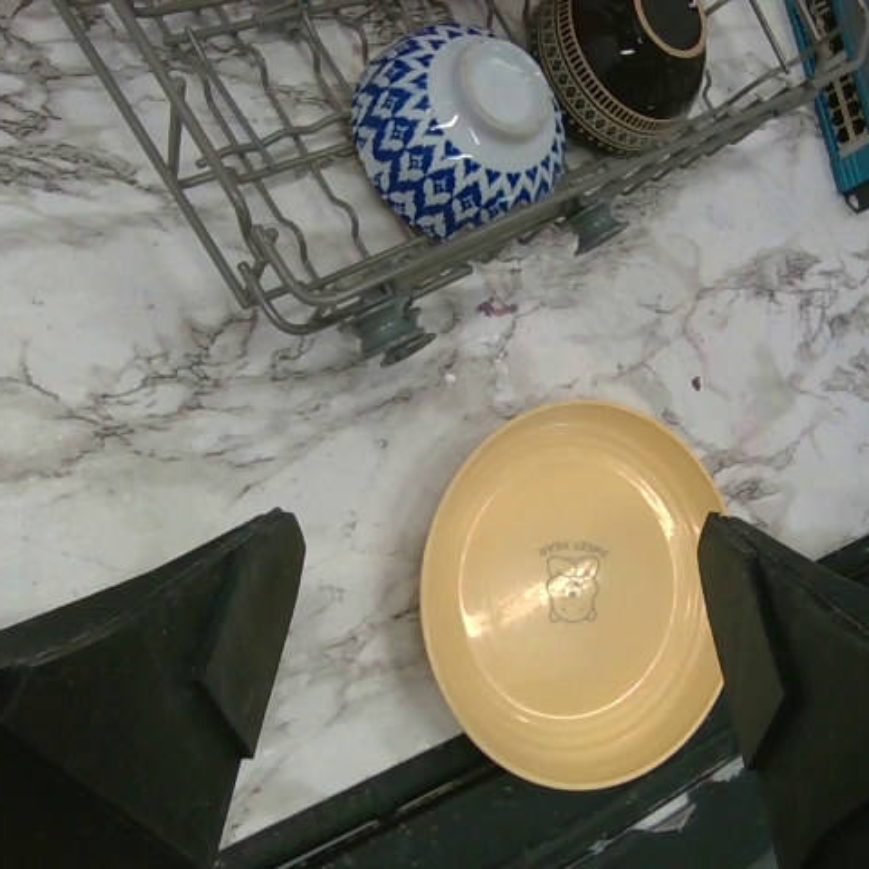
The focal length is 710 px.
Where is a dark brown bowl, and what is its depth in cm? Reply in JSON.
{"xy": [623, 62], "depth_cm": 38.8}
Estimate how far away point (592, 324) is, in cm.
42.7
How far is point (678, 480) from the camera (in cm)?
42.0
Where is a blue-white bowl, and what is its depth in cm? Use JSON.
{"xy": [458, 131], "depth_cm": 33.0}
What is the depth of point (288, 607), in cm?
14.6
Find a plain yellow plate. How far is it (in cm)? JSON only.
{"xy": [571, 643], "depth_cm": 38.5}
